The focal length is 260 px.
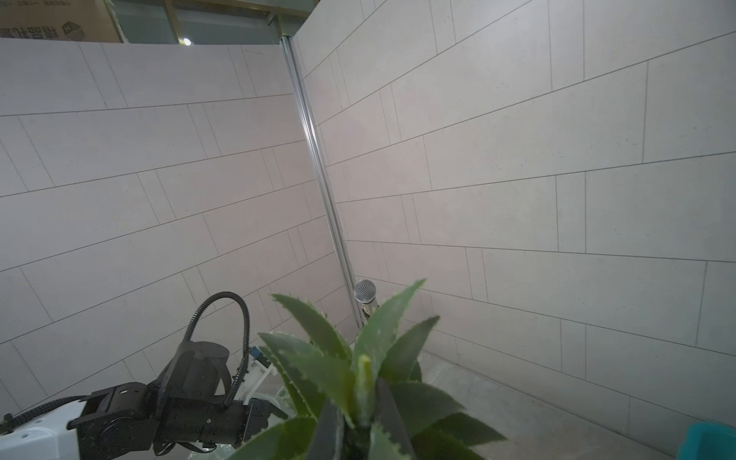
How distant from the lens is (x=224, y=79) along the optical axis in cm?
70.0

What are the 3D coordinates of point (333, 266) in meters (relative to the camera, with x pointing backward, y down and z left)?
(-0.960, 0.080, 0.086)

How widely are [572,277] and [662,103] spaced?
25.9 centimetres

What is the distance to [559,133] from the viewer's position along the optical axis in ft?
1.311

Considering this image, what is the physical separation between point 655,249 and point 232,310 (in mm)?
893

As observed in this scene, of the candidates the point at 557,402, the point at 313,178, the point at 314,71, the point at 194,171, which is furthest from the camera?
the point at 313,178

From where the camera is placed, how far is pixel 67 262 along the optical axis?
537mm

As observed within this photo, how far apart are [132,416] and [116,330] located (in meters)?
0.387

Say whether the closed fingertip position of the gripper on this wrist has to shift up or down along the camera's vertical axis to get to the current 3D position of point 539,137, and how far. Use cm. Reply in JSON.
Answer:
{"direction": "up", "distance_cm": 21.2}

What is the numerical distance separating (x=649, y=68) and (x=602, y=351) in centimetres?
41.6

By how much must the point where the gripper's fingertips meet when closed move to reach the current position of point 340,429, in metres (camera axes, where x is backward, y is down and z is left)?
(0.025, -0.004, 0.005)

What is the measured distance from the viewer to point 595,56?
0.344 m

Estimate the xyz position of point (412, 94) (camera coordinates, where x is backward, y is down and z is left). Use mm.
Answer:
(-551, -299, -119)

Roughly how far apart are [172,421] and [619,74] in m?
0.731

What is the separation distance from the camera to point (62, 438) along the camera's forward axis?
0.287 meters

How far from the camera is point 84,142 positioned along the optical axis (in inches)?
21.47

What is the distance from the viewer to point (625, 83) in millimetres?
334

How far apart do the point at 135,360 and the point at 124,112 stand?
0.538m

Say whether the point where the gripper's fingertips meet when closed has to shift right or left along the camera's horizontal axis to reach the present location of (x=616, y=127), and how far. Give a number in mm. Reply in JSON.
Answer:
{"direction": "right", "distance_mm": 357}

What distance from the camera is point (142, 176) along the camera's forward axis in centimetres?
60.6

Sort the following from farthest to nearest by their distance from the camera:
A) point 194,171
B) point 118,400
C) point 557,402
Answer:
point 194,171, point 557,402, point 118,400

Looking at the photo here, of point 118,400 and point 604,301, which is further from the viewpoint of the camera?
point 604,301

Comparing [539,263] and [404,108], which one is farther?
[404,108]

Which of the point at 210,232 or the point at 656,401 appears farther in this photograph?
the point at 210,232

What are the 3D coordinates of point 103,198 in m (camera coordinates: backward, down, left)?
(-0.566, -0.095, 0.557)

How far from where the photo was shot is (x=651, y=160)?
1.128 feet

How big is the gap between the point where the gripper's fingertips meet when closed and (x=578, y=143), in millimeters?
485
